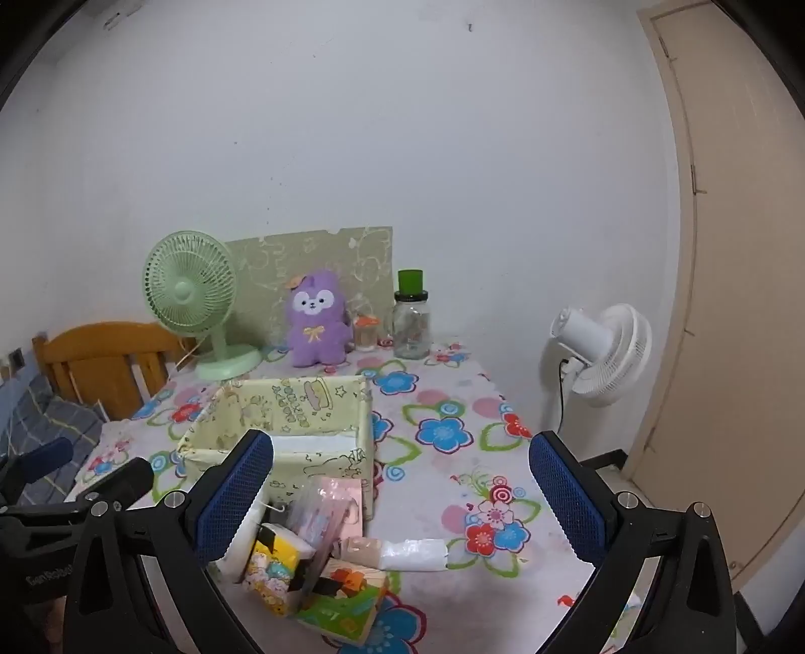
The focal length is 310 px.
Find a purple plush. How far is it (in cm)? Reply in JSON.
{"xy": [320, 334], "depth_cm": 63.2}
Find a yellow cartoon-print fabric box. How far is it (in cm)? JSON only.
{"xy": [317, 421], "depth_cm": 39.5}
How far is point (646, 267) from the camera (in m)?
0.781
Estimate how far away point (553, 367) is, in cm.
88.7
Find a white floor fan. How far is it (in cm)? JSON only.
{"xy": [610, 348], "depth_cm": 63.4}
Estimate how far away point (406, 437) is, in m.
0.409
